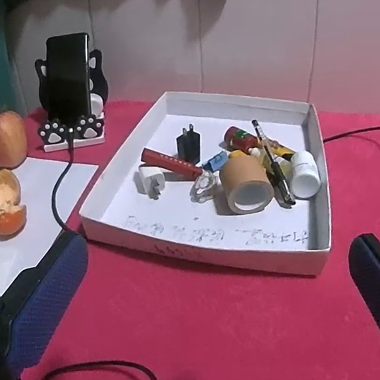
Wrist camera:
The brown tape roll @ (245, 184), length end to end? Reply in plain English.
About 7.4 cm, I think.
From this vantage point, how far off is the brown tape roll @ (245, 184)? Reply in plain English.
34.2 cm.
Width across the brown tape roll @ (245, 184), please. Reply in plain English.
roughly 5.0 cm
